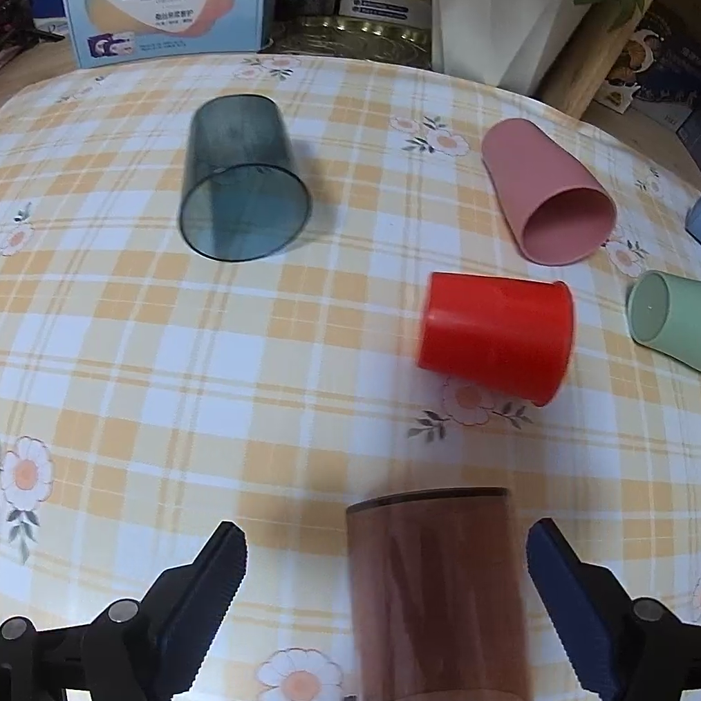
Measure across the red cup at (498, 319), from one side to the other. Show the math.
True size ≈ 5.2 cm
Edge pixels: (490, 388), (504, 278)
Size in pixels = √((504 − 490)² + (388 − 278)²) = 111 px
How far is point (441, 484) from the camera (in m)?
0.20
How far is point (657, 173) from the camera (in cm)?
36.9
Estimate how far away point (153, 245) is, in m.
0.22
